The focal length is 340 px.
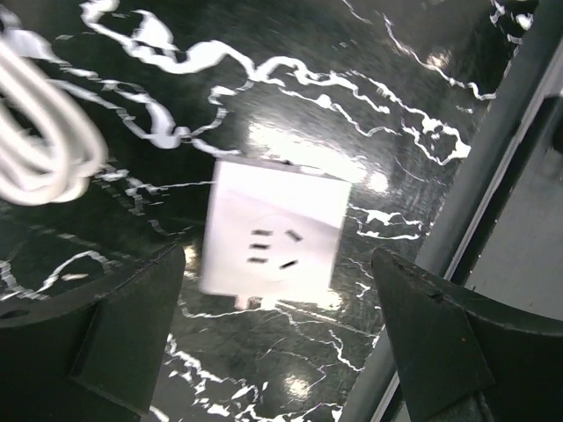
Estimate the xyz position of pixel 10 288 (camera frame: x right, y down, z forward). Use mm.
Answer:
(-155, 42, 193)

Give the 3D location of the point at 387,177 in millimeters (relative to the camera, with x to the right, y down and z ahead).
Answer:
(66, -23, 216)

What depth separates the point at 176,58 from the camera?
0.596 feet

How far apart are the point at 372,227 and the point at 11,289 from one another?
217mm

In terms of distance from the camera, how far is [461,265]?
0.24 meters

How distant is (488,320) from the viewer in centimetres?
7.5

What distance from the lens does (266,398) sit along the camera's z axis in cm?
23.7

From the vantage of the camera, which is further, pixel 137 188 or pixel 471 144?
pixel 471 144

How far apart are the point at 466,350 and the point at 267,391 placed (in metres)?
0.19

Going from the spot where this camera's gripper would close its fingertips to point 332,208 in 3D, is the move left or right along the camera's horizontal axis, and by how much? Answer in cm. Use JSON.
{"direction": "right", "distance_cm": 2.4}

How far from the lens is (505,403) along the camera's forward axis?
6.6cm

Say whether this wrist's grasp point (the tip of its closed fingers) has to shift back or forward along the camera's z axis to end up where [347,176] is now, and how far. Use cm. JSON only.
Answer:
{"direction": "forward", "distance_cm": 6.2}

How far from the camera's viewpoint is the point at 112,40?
0.17m

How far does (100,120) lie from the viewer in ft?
0.60

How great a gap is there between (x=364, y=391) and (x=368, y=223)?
13.0 centimetres

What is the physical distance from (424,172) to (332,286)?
0.10 metres

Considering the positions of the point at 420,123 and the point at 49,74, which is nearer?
the point at 49,74

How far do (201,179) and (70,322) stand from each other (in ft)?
0.44

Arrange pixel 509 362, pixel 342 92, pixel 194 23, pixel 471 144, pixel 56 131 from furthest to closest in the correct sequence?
1. pixel 471 144
2. pixel 342 92
3. pixel 194 23
4. pixel 56 131
5. pixel 509 362

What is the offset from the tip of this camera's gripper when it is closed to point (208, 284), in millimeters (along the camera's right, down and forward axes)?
(-31, 12, 2)

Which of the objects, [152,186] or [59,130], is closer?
[59,130]

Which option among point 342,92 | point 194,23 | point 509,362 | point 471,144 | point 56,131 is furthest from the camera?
point 471,144

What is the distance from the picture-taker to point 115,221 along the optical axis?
0.638ft

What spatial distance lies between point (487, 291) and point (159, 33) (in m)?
0.27

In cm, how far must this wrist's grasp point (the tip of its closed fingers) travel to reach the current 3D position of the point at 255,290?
1.9

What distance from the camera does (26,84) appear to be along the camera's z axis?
0.16 metres

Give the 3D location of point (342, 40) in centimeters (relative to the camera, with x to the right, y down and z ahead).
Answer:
(3.4, -9.9, 19.4)
